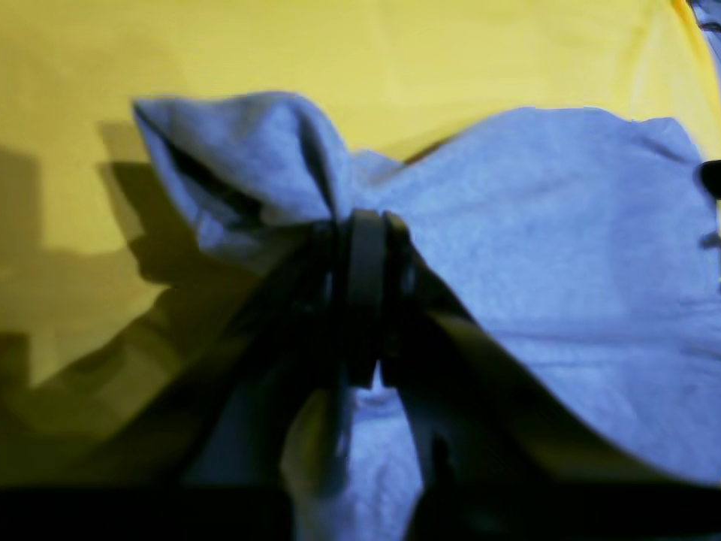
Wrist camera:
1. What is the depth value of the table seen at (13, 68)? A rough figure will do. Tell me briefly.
From where the picture was taken, the table seen at (13, 68) is about 0.14 m away.
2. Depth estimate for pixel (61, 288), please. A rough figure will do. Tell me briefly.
Pixel (61, 288) appears at a camera distance of 0.14 m.
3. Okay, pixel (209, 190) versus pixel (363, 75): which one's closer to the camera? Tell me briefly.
Of the two, pixel (209, 190) and pixel (363, 75), the one nearest the camera is pixel (209, 190).
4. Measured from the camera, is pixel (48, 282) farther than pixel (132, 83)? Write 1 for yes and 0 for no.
0
